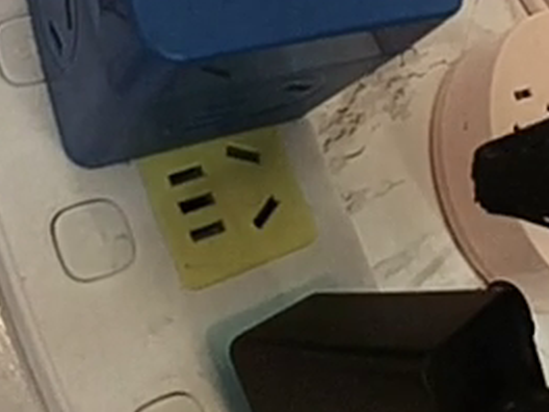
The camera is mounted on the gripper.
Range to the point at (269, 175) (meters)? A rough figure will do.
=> It's 0.16 m away.
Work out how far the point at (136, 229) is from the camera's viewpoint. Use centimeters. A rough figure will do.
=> About 14 cm from the camera.
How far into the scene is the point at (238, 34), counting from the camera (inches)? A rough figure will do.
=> It's 4 in away.
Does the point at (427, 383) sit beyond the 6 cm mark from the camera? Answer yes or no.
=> yes
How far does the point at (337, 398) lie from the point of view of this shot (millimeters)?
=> I'd say 108 mm.
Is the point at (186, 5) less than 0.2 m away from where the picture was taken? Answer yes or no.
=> yes
